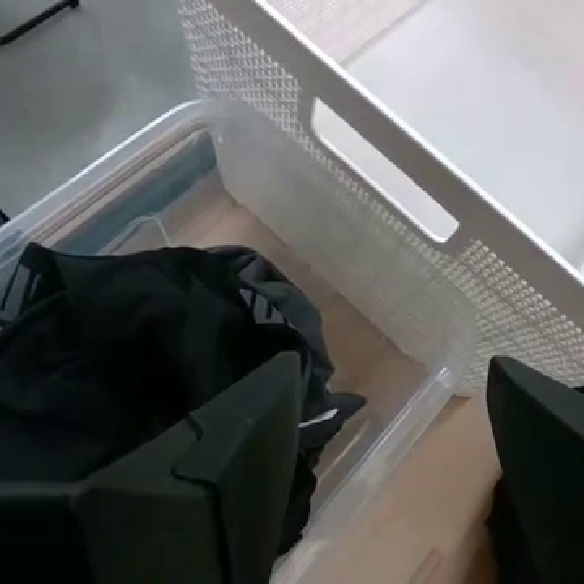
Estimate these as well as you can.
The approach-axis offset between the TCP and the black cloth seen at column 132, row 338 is 8.4 centimetres.
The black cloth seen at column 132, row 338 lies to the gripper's left.
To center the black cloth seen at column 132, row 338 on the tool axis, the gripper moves 9.3 centimetres left and 2.7 centimetres down.
